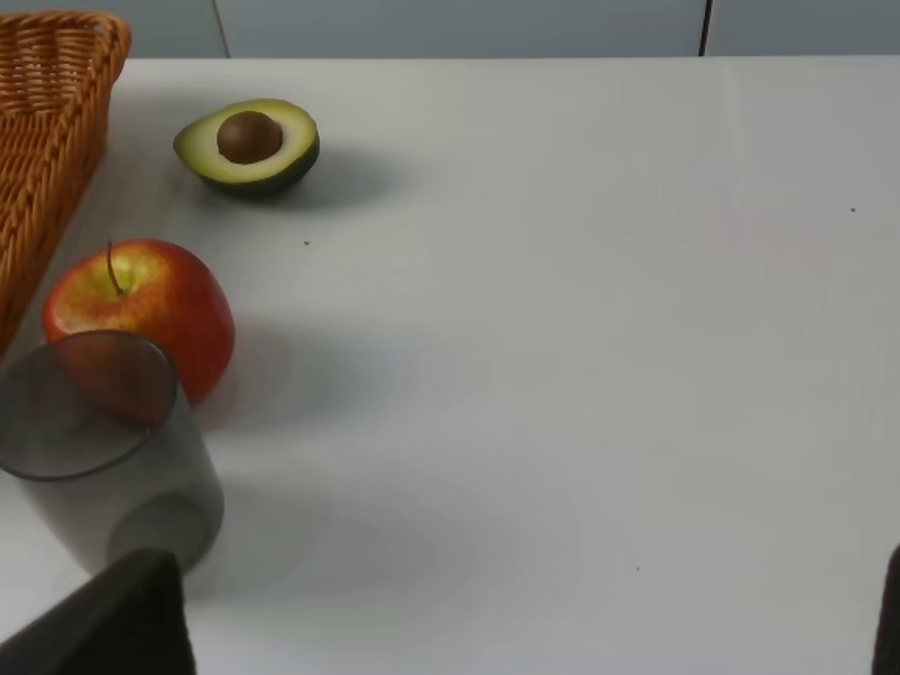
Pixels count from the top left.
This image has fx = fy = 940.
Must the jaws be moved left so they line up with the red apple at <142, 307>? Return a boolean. True
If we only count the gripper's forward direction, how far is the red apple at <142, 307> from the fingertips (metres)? 0.289
